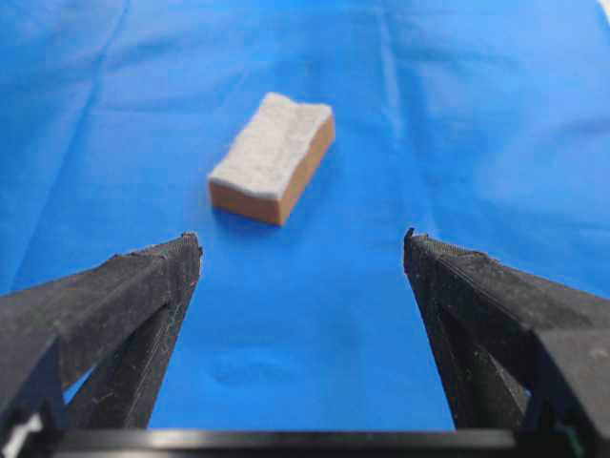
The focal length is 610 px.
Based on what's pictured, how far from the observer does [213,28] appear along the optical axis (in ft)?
2.03

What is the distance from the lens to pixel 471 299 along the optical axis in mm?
116

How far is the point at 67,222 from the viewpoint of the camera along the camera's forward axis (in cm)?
42.6

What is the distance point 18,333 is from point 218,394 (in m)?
0.26

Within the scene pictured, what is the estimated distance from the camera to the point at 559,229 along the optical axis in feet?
1.35

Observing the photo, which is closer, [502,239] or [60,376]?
[60,376]

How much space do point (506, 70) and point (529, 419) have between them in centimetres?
52.0

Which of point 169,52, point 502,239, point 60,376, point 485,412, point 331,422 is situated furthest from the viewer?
point 169,52

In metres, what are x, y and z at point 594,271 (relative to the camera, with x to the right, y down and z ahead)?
(0.191, 0.030, 0.386)

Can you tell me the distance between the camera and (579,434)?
8.4cm

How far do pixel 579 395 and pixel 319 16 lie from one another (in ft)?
1.96

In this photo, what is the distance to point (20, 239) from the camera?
414 millimetres

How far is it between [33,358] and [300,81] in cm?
48.4

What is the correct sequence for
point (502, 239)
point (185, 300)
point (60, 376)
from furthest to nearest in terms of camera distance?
point (502, 239) → point (185, 300) → point (60, 376)

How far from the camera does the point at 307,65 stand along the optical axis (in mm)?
567

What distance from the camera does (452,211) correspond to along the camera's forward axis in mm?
428

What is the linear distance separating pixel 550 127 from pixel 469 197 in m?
0.12

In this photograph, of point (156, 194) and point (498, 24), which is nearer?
point (156, 194)

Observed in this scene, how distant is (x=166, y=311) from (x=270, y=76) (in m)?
0.44

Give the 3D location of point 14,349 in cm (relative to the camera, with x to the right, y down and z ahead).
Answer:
(-4.2, 1.9, 9.1)

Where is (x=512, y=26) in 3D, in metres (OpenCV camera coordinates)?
(0.222, -0.202, 0.615)

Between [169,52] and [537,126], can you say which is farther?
[169,52]

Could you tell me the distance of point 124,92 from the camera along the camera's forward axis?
53.9cm
